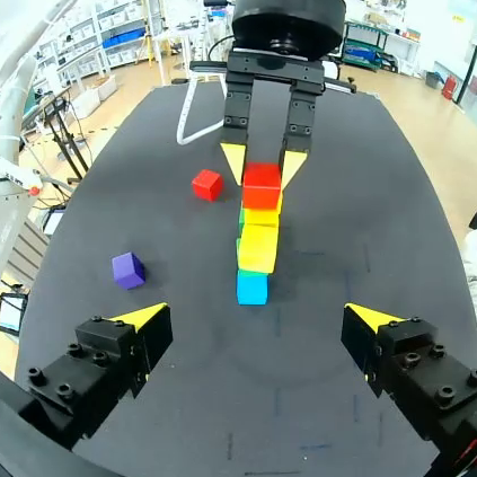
After mirroring the image left-to-right, would the purple cube at column 129, row 274 sit to the left or right of the yellow cube at column 259, row 238?
right
Sweeping your gaze from the left side of the picture, which of the purple cube at column 129, row 274 or the red cube at column 209, row 182 would you notice earlier?
the purple cube
Which wording, closer to or farther from, turns 'the yellow cube at column 259, row 238 is ___ the lens than the red cube at column 209, row 182' into an incorrect statement?
farther from
